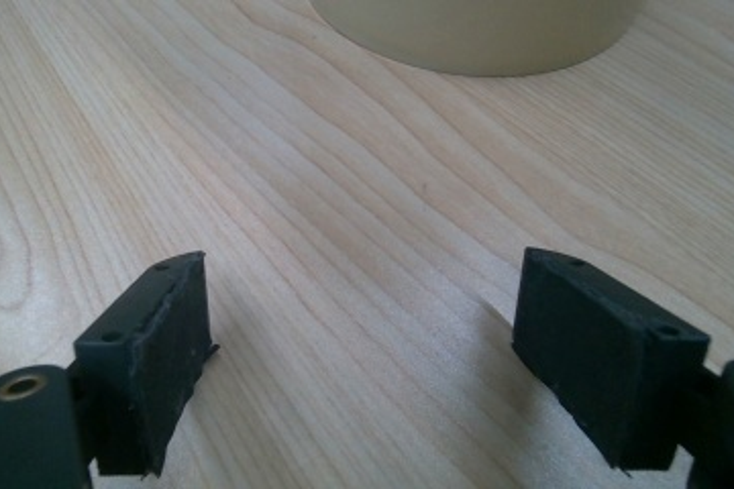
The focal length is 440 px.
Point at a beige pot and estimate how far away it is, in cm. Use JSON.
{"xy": [484, 37], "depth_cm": 13.9}
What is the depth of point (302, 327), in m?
0.106
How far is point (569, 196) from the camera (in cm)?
12.3
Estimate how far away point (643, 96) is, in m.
0.143
